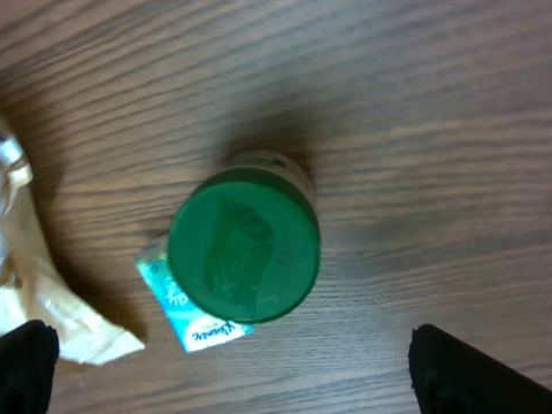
Q: 320 mm — is the spot at pixel 165,128 closer than that to the camera?
A: Yes
Q: Check whether the distance from the camera to the spot at pixel 82,158 exceeds 100 mm.
A: Yes
Q: How far off is the spot at pixel 446,102 from whoever took this picture, in millimeters? No need to be exact. Use a full sentence.
A: Seen from the camera, the spot at pixel 446,102 lies at a depth of 213 mm.
Q: Tell me the distance between the camera and the spot at pixel 171,188. Answer in millimeters. No need to be exact. Use a full sentence.
A: From the viewpoint of this photo, the spot at pixel 171,188 is 237 mm away.
Q: Depth to the spot at pixel 137,142, please. Answer in millimeters. No need to be exact. Use a full sentence.
A: In camera coordinates, the spot at pixel 137,142 has a depth of 229 mm.
